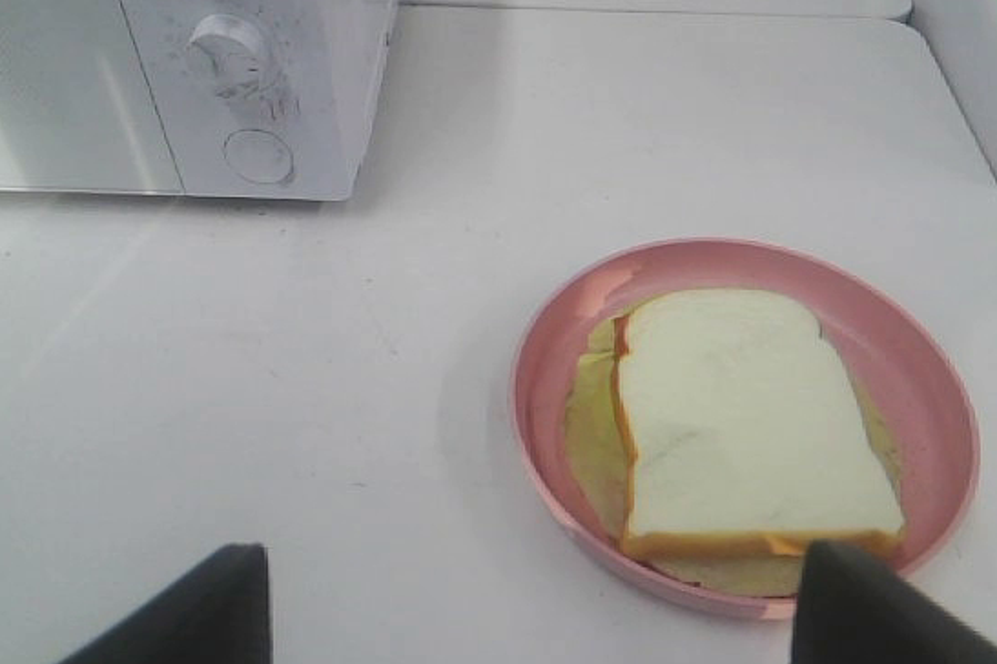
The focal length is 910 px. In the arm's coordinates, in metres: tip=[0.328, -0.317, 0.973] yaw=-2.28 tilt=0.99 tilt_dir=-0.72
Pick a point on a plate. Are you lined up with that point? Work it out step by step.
Plate: pixel (545, 360)
Going straight down, the gripper lands: below the image
Gap right in the image ~ 0.016 m
Gap up in the image ~ 0.222 m
Image right, in the arm's axes = (cos(yaw), sin(yaw)) = (cos(-2.28), sin(-2.28)) = (-0.651, -0.759)
Image up, in the arm's axes = (-sin(yaw), cos(yaw)) = (0.759, -0.651)
Move = gap right * image right + gap up * image up = 0.016 * (-0.651, -0.759) + 0.222 * (0.759, -0.651) = (0.158, -0.157) m
Target = tip + move = (0.328, -0.317) + (0.158, -0.157) = (0.486, -0.474) m
Length of the move = sqrt(0.158**2 + (-0.157)**2) = 0.223 m
Lined up (within 0.02 m)? 0.223 >= 0.02, so no
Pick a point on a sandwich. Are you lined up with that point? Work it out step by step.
Sandwich: pixel (746, 435)
Going straight down, the gripper lands: below the image
Gap right in the image ~ 0.097 m
Gap up in the image ~ 0.154 m
Image right, in the arm's axes = (cos(yaw), sin(yaw)) = (cos(-2.28), sin(-2.28)) = (-0.651, -0.759)
Image up, in the arm's axes = (-sin(yaw), cos(yaw)) = (0.759, -0.651)
Move = gap right * image right + gap up * image up = 0.097 * (-0.651, -0.759) + 0.154 * (0.759, -0.651) = (0.054, -0.174) m
Target = tip + move = (0.328, -0.317) + (0.054, -0.174) = (0.382, -0.491) m
Length of the move = sqrt(0.054**2 + (-0.174)**2) = 0.182 m
Lined up (within 0.02 m)? 0.182 >= 0.02, so no
